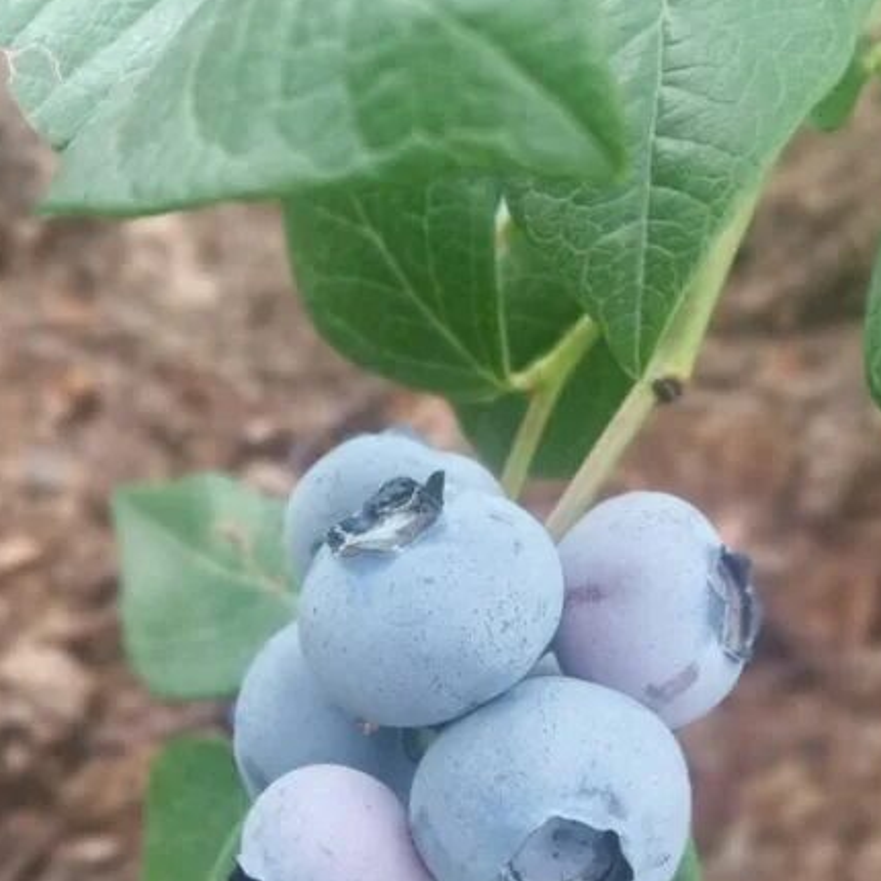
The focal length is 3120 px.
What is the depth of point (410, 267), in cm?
24.3
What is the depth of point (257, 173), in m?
0.164
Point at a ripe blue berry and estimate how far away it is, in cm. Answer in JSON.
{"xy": [554, 806], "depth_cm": 18.8}
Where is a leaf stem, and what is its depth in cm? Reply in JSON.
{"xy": [660, 367], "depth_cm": 21.6}
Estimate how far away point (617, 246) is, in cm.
18.9
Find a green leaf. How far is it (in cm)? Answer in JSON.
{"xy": [718, 1], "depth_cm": 18.7}
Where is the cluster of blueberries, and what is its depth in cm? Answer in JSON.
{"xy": [476, 738], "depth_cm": 19.2}
